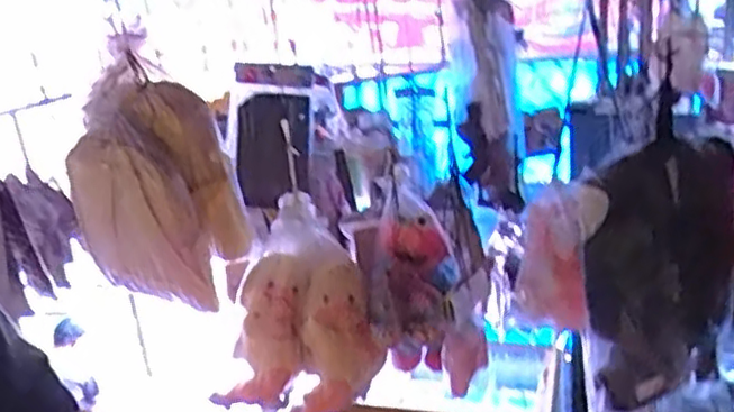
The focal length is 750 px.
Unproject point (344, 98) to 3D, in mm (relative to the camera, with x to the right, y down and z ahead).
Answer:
(-85, -406, 2813)

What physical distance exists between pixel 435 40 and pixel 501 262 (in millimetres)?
699

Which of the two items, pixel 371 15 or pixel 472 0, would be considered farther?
pixel 371 15

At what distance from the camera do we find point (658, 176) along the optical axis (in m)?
1.083

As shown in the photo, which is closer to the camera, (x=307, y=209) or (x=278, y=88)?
(x=307, y=209)

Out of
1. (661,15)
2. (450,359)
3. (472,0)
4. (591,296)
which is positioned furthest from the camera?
(661,15)

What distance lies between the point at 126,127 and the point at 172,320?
412mm

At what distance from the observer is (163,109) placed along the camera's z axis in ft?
4.574

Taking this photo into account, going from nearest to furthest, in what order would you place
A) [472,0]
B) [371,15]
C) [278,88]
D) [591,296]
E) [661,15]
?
1. [591,296]
2. [472,0]
3. [278,88]
4. [661,15]
5. [371,15]

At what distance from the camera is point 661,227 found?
1113 millimetres

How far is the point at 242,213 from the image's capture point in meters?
1.451

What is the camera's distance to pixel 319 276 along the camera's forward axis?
1.421 meters

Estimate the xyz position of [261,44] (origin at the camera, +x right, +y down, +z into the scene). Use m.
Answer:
(-0.350, -0.536, 2.476)

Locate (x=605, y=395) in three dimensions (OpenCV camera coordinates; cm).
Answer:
(41.1, 32.8, 127.9)

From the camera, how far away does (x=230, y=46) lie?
256.0 centimetres

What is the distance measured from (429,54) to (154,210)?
3.737 feet

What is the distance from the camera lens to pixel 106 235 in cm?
147.3

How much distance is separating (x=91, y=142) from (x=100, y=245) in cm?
22.3

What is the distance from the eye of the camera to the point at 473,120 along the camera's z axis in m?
1.792

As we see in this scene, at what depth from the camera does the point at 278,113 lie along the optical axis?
182.2 centimetres

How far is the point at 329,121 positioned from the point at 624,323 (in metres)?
1.260

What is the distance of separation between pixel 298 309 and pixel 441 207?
0.336 meters

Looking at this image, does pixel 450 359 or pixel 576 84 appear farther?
pixel 576 84
